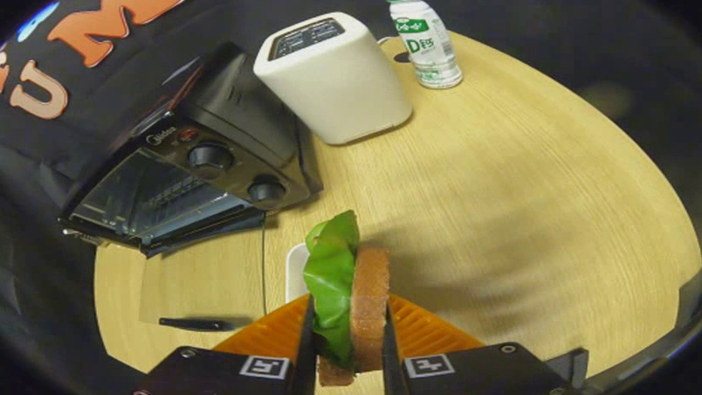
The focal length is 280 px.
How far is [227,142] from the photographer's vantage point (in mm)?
195

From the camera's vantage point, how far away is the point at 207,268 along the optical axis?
0.334m

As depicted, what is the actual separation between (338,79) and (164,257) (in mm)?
408

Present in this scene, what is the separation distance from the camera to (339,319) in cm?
11.4

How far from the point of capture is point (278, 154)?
0.817 ft

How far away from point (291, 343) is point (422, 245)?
0.182 metres

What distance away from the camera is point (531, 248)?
8.12 inches

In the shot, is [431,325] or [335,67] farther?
[335,67]

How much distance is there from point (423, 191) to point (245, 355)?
235 millimetres

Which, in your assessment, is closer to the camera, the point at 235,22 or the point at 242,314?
the point at 242,314

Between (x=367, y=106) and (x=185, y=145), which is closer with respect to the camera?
(x=185, y=145)

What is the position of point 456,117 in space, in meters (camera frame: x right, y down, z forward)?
(0.120, -0.106, 0.295)

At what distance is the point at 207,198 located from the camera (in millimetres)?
351

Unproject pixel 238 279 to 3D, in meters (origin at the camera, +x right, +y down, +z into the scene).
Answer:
(-0.137, 0.114, 0.310)

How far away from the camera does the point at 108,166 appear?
0.180 metres

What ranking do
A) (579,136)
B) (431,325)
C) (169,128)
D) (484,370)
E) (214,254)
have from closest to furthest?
1. (484,370)
2. (431,325)
3. (169,128)
4. (579,136)
5. (214,254)

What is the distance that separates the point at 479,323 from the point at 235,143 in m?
0.256

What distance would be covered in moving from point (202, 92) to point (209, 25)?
0.443 metres

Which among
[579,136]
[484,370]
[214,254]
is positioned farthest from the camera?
[214,254]

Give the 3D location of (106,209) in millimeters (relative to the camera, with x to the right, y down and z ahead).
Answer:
(-389, 20, 323)

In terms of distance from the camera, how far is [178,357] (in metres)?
0.065

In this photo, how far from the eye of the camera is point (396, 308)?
120 millimetres

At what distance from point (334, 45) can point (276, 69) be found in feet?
0.186
